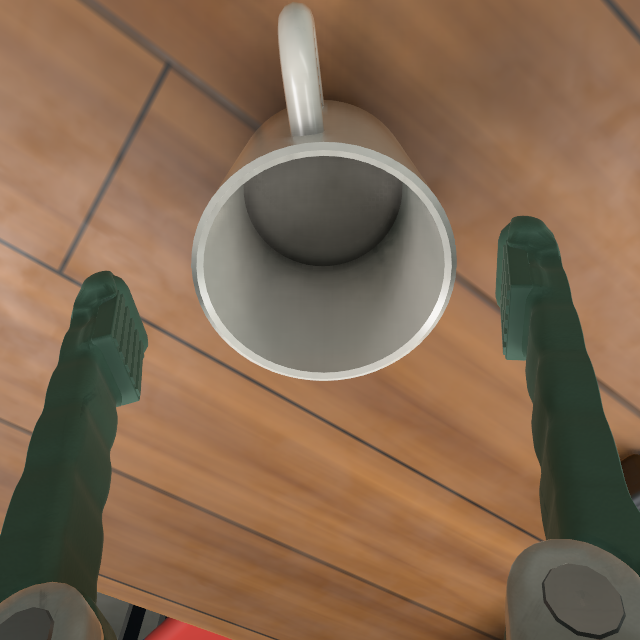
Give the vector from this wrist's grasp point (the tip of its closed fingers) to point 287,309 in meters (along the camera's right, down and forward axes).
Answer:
(-0.012, 0.008, 0.048)

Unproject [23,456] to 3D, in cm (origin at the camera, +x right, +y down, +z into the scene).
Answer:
(-21.0, 9.7, 35.4)

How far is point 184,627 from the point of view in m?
0.94

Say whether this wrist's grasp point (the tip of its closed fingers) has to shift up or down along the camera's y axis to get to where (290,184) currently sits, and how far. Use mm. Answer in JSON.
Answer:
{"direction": "up", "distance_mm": 54}

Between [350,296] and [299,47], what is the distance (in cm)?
11.6

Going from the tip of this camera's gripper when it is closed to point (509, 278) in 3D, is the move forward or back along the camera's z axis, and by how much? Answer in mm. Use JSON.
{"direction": "back", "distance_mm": 39}

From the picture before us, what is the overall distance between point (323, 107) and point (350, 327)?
92 millimetres

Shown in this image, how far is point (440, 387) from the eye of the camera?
31.9cm

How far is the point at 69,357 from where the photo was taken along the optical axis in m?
0.14

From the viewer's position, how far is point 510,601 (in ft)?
0.21

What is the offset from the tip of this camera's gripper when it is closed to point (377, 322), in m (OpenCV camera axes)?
(0.027, 0.013, 0.033)

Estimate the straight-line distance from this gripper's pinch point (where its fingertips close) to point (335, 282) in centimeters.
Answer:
7.6

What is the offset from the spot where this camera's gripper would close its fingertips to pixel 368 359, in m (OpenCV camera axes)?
(0.021, 0.028, 0.017)

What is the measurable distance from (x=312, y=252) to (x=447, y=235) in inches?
4.39

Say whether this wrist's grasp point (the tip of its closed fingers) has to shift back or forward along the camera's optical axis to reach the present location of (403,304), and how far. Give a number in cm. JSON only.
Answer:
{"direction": "forward", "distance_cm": 2.7}

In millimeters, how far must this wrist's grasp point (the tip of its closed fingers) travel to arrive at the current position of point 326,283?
75

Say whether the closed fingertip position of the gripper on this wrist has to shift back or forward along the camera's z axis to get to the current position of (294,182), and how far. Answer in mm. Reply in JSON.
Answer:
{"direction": "forward", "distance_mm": 67}

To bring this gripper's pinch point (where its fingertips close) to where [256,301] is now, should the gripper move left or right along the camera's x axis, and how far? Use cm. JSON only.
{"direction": "left", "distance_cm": 2.5}

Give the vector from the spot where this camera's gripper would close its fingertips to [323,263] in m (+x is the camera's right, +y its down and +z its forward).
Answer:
(0.004, -0.018, 0.090)

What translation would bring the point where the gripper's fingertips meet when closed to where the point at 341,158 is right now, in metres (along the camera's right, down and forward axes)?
(0.013, -0.064, 0.061)
